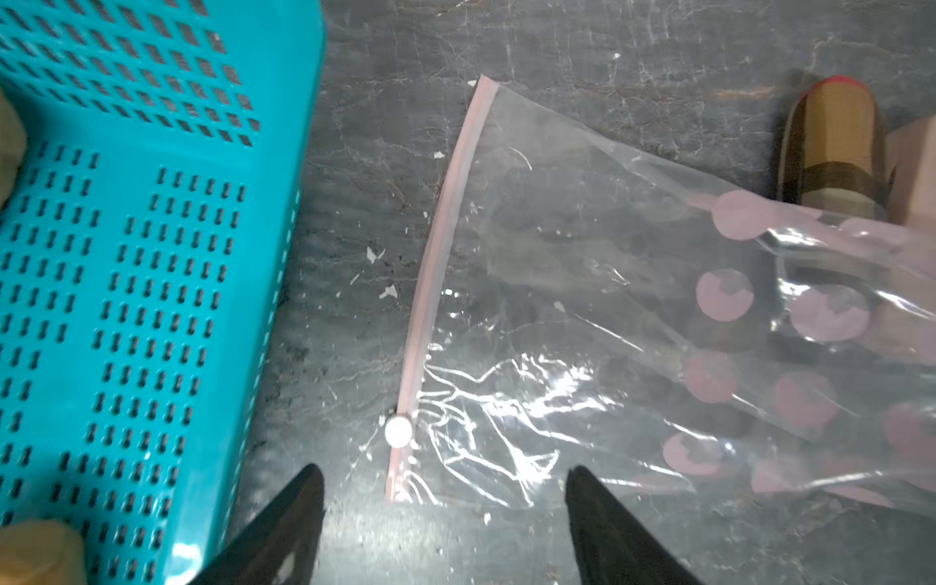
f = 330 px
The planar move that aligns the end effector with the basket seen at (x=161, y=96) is 6 in to the left and 4 in up.
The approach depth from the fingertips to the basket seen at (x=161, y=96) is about 5 in.
